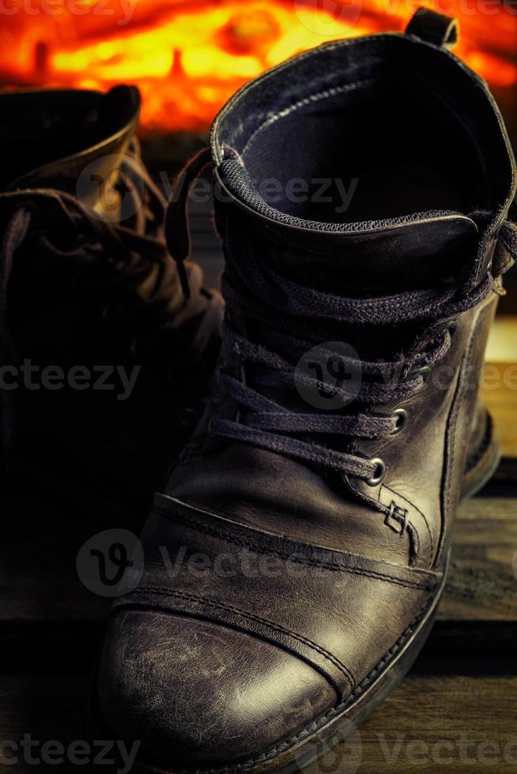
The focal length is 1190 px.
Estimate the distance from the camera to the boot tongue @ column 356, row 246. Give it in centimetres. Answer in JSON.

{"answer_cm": 43}

